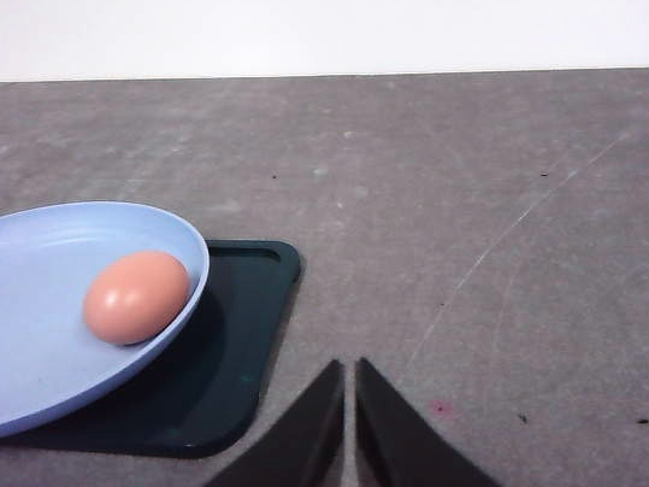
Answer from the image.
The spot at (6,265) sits 36 centimeters from the camera.
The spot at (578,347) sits 28 centimeters from the camera.
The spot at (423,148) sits 50 centimeters from the camera.
